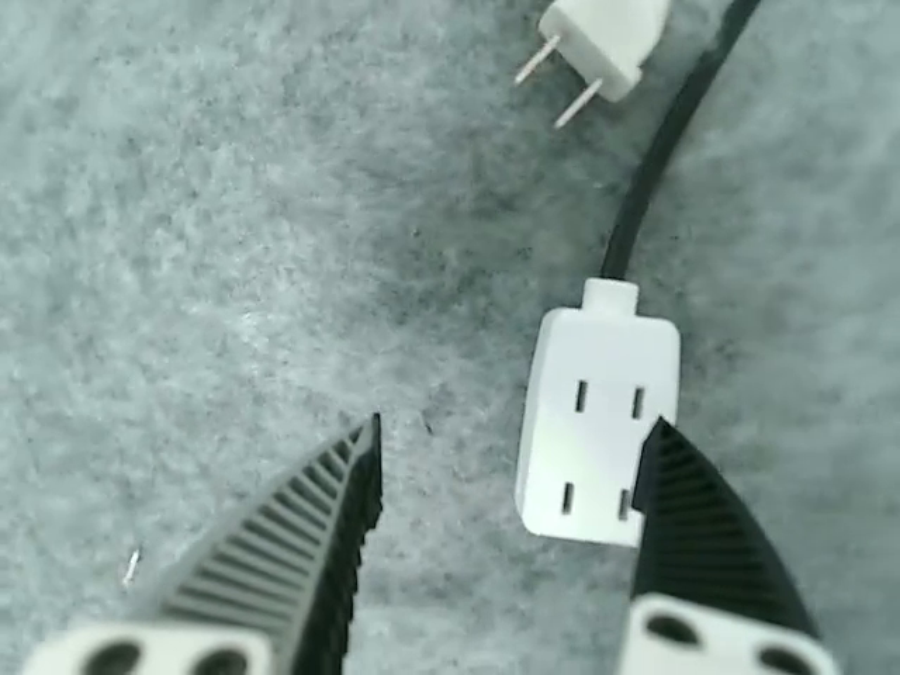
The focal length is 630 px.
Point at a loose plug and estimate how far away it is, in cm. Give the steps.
Pixel: (598, 42)
Edges: (539, 28), (640, 76)
Size in pixels = √((640 - 539)² + (76 - 28)²) = 112 px
Physical size ≈ 2.5 cm
Depth = focal length · physical size / size in pixels = 630 · 2.5 / 112 = 14.1 cm
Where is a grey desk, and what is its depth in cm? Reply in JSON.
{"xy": [213, 211], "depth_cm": 15.0}
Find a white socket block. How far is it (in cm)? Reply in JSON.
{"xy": [598, 423], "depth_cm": 13.2}
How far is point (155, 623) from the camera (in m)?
0.074
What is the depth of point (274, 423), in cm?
15.7
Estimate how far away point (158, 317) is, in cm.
15.4
